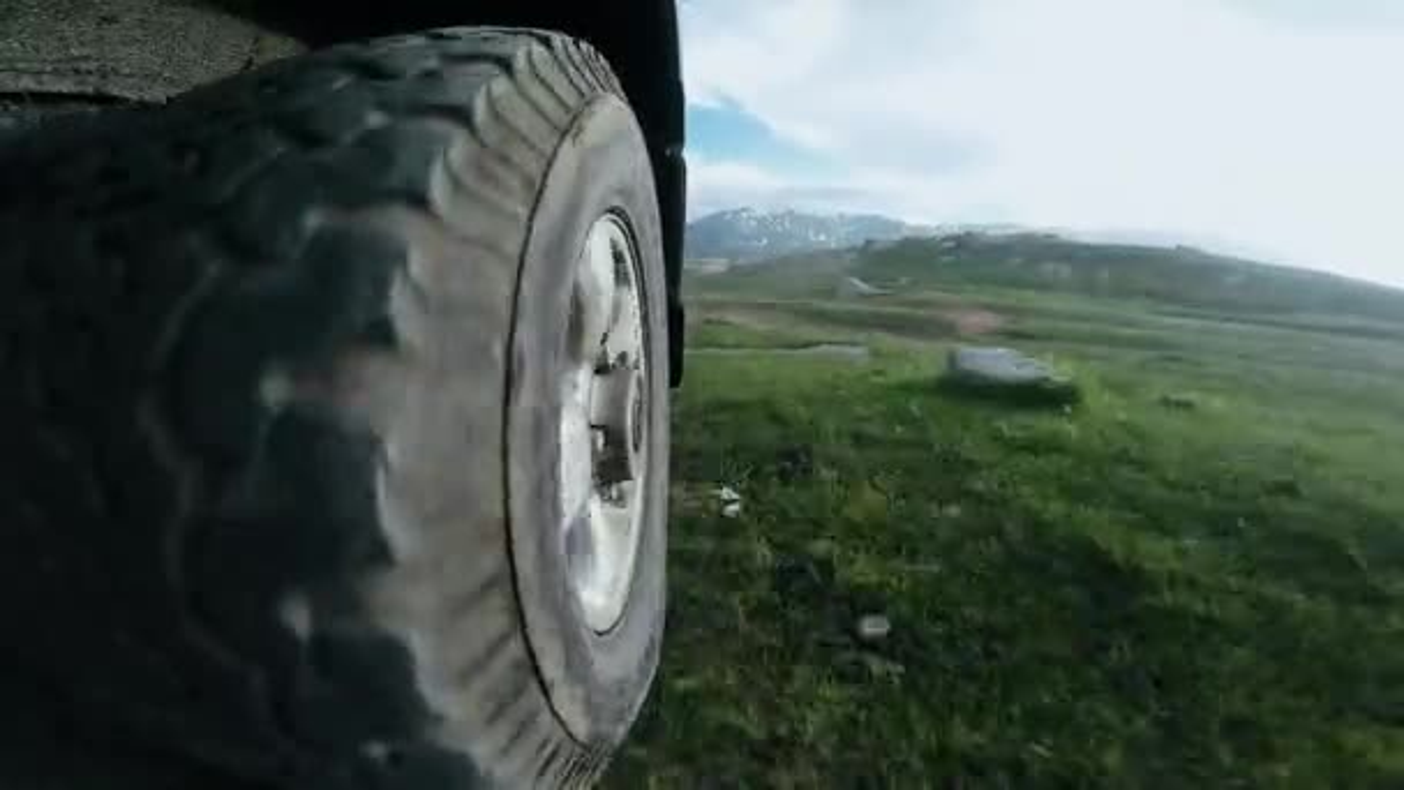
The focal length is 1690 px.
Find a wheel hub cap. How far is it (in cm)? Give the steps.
Pixel: (603, 423)
Endpoints: (599, 631), (608, 215)
Apparent size = √((608 − 599)² + (631 − 215)²) = 416 px
Actual size ≈ 46.4 cm
Depth = focal length × actual size ÷ apparent size = 1690 × 46.4 ÷ 416 = 188.5 cm
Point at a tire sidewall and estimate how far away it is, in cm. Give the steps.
Pixel: (534, 433)
Endpoints: (585, 742), (594, 100)
Apparent size = √((594 − 585)² + (742 − 100)²) = 642 px
Actual size ≈ 58.0 cm
Depth = focal length × actual size ÷ apparent size = 1690 × 58.0 ÷ 642 = 152.7 cm
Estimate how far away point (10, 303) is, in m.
1.36
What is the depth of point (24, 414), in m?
1.32
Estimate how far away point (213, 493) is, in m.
1.28
